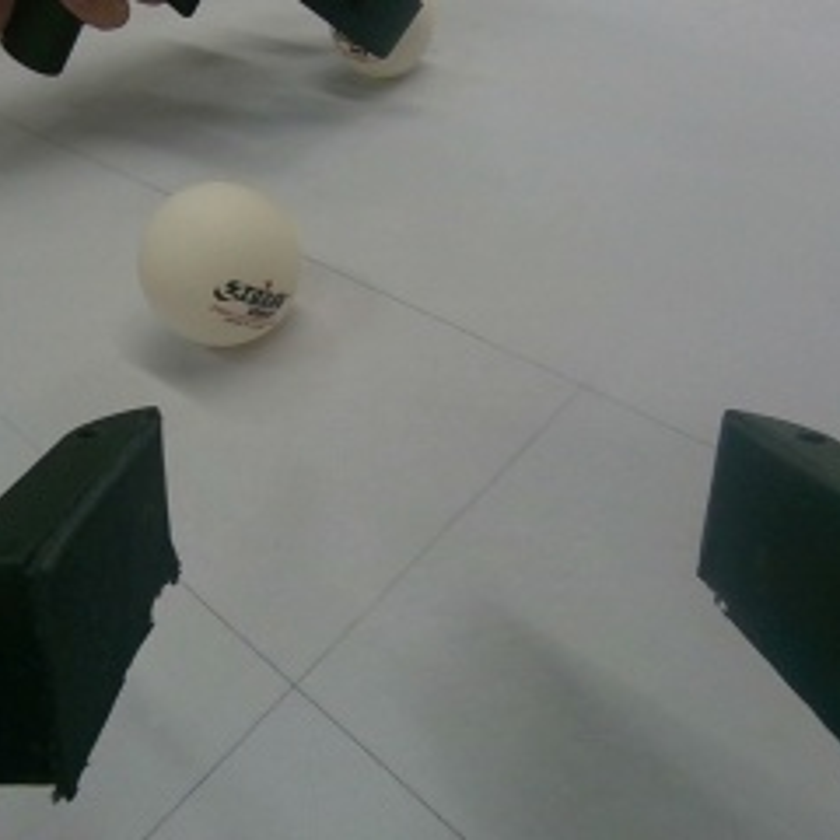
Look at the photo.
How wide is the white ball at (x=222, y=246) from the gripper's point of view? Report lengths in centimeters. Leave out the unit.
3.7
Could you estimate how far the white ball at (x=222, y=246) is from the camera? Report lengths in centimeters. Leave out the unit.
17.5
